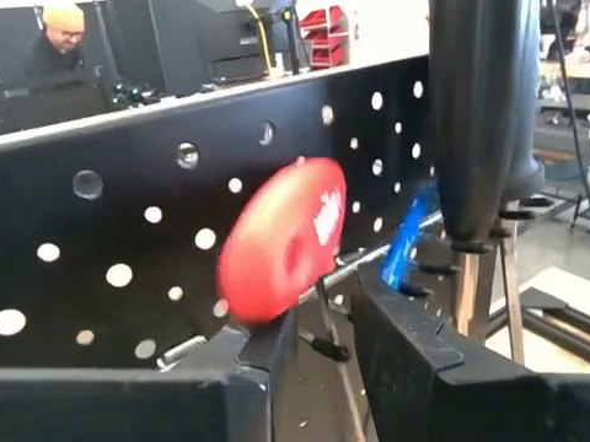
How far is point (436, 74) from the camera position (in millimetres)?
130

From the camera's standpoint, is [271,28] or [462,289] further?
[271,28]

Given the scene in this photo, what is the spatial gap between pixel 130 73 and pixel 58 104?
0.904 metres

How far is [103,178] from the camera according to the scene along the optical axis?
0.304 ft

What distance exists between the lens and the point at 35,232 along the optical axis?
0.086 meters

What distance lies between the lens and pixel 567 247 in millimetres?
2214

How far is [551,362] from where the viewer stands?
0.535 meters

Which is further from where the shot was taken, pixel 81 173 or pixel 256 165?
pixel 256 165

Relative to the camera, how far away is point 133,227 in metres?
0.100

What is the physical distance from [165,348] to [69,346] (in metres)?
0.025

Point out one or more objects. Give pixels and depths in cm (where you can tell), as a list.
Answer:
- black handle [486, 112]: 12.4 cm
- blue handle [406, 233]

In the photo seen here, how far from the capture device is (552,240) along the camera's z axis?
231.8 cm

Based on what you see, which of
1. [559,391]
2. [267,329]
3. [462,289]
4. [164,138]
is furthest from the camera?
[462,289]

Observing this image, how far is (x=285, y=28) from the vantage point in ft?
8.609

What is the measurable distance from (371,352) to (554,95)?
2258 mm

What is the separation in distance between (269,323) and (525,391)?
0.045m

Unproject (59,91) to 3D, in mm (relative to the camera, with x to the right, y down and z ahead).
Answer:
(-1129, -622, 1890)

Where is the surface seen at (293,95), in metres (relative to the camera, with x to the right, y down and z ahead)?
(-0.001, -0.038, 0.121)
